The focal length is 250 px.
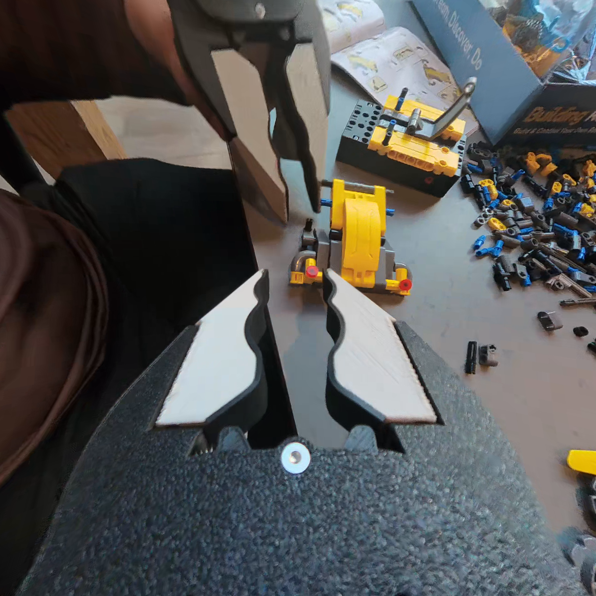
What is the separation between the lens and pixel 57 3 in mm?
174

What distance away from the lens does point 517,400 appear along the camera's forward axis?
16.7 cm

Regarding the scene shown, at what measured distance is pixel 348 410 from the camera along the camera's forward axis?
0.070m

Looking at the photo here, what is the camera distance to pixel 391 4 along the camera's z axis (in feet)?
1.176

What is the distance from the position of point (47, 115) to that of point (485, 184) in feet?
3.330

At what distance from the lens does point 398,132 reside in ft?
0.683

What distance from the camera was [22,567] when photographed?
6.95 inches

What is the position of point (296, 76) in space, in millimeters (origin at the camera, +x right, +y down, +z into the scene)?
(-1, -140, 158)

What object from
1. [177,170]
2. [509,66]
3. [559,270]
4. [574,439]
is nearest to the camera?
[574,439]

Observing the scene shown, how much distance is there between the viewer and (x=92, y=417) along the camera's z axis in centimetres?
21.3

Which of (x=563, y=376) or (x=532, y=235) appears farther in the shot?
(x=532, y=235)

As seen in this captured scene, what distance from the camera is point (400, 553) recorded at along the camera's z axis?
0.131ft

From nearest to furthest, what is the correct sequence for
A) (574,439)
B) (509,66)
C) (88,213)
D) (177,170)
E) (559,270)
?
(574,439)
(559,270)
(509,66)
(88,213)
(177,170)

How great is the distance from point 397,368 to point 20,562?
29.7cm

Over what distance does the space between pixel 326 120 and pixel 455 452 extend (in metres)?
0.198

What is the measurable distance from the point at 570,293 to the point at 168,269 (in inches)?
15.97

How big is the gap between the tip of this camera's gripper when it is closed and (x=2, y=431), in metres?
0.219

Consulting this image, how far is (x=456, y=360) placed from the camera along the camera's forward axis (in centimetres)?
17.4

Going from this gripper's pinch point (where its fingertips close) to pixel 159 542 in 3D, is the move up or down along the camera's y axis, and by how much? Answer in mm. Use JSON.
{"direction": "down", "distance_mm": 54}

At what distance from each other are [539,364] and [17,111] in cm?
113.9

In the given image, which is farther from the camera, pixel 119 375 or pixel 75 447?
pixel 119 375

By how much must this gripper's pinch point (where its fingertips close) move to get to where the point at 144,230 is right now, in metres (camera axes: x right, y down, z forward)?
(-0.189, -0.069, 0.155)

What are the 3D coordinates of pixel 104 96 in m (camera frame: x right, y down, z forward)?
(-0.184, -0.191, 0.238)

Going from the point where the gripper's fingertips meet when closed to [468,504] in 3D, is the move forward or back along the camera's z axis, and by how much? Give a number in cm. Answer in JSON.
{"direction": "back", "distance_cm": 10.7}

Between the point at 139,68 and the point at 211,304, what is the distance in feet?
0.774

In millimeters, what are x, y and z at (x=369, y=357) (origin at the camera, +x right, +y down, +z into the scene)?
(23, 19, 81)
